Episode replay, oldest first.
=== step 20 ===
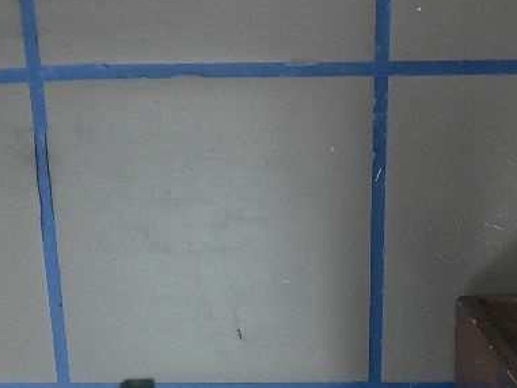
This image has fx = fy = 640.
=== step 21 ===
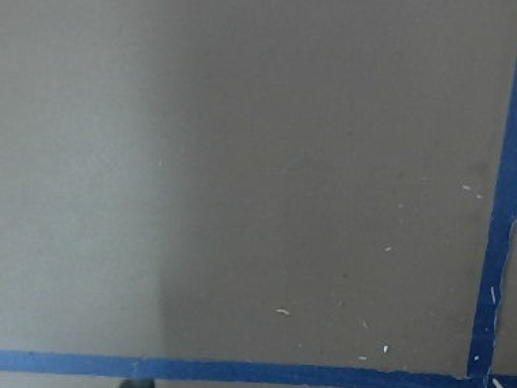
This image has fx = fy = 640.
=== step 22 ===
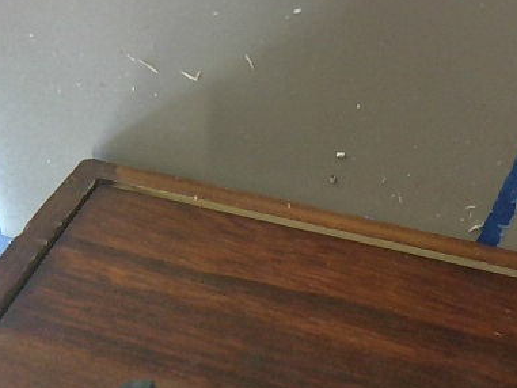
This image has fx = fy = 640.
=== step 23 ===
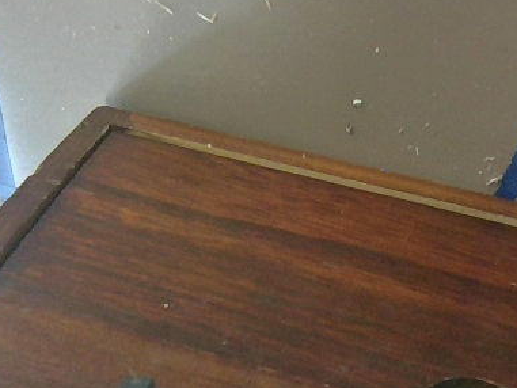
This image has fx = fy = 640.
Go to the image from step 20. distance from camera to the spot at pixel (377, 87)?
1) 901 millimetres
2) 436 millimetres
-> 2)
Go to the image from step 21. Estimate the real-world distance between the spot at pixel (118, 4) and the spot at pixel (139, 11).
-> 7 millimetres
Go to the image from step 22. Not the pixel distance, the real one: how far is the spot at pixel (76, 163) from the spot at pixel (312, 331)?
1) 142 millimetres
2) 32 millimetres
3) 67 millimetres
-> 1)
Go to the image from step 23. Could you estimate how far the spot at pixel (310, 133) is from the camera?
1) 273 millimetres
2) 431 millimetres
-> 1)
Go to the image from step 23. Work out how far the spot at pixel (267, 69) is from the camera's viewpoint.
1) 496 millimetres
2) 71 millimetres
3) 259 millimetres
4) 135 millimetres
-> 3)
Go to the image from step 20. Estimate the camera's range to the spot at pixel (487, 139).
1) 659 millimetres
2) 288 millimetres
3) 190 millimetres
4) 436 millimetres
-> 4)
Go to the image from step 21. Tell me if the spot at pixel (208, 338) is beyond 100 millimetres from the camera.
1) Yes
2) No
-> 1)
